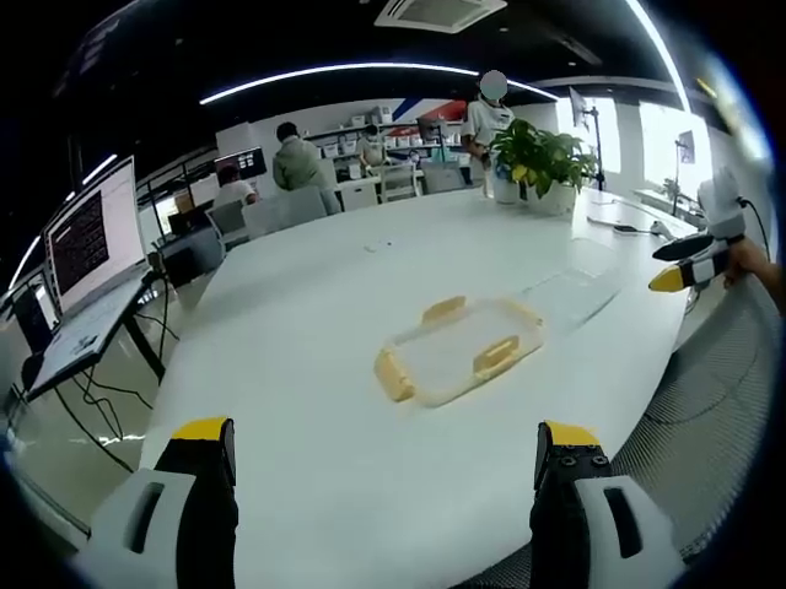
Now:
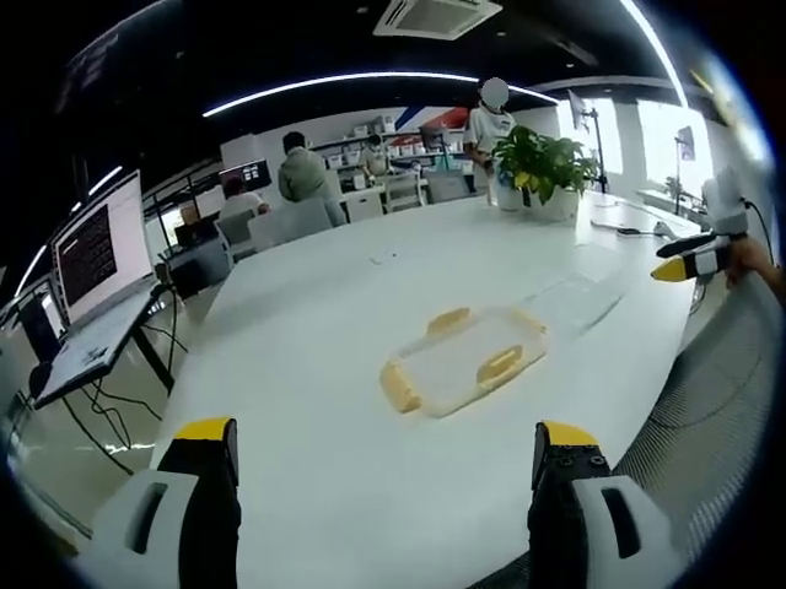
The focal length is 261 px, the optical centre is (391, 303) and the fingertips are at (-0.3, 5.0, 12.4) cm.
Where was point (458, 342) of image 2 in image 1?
[454, 332]
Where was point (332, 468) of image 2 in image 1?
[325, 459]
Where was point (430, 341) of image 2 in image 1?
[425, 330]
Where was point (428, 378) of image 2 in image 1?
[423, 367]
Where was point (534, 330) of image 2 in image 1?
[531, 322]
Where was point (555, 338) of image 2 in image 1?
[552, 330]
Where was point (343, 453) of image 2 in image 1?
[336, 443]
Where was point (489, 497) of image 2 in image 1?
[486, 490]
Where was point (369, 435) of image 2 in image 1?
[362, 424]
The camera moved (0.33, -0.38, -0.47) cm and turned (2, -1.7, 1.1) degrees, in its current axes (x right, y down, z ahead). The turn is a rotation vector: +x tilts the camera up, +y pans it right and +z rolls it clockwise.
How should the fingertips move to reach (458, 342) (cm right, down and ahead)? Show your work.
Same point in image 1: (454, 332)
Lens distortion: small
Without the rotation = (454, 332) rotated by (-2, 1.7, -1.1) degrees = (463, 340)
Disparity in x = 463 − 458 = 5 px, too small to triangulate
Estimated depth ≈ 30.6 cm
Right of the camera ≈ 8.1 cm
Down from the camera ≈ 4.8 cm
From the fingertips = (right, down, depth) − fingertips = (8.1, 4.8, 30.6) − (-0.3, 5.0, 12.4) = (8.4, -0.2, 18.2) cm
Between the fingers? no
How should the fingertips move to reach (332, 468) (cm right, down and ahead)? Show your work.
Same point in image 1: (325, 459)
Lens distortion: too large to triangulate
Estimated depth ≈ 19.2 cm
Right of the camera ≈ -5.3 cm
Down from the camera ≈ 14.6 cm
From the fingertips = (right, down, depth) − fingertips = (-5.3, 14.6, 19.2) − (-0.3, 5.0, 12.4) = (-5.0, 9.6, 6.8) cm
Between the fingers? no
